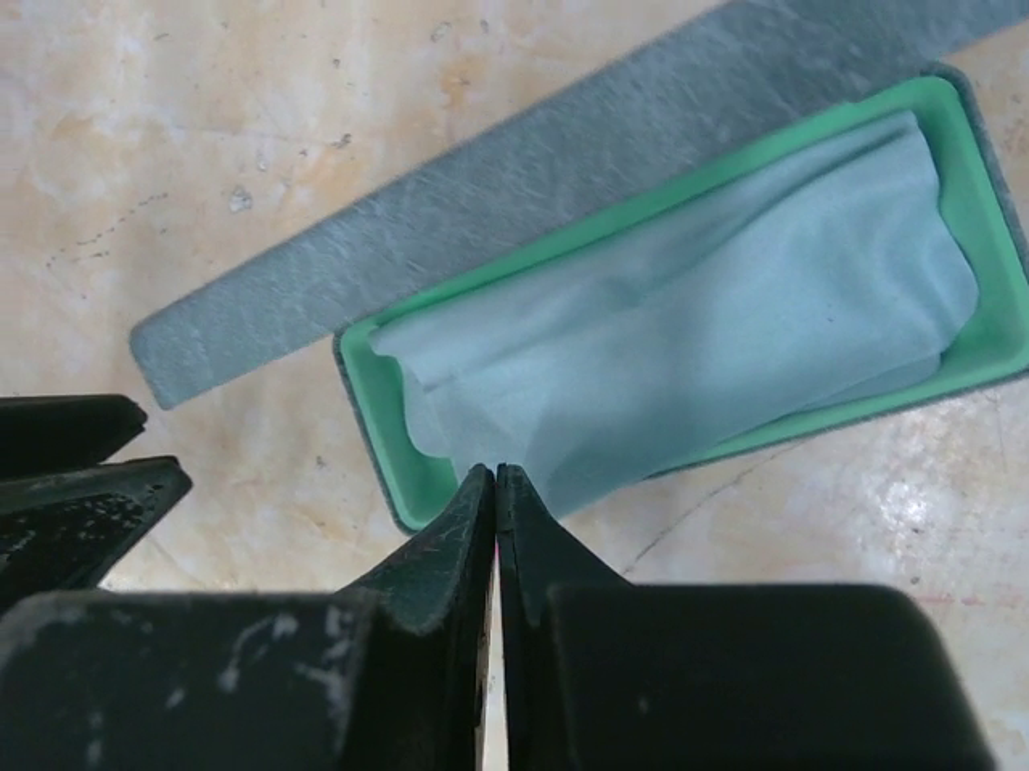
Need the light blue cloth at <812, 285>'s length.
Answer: Around 0.143 metres, longest side.
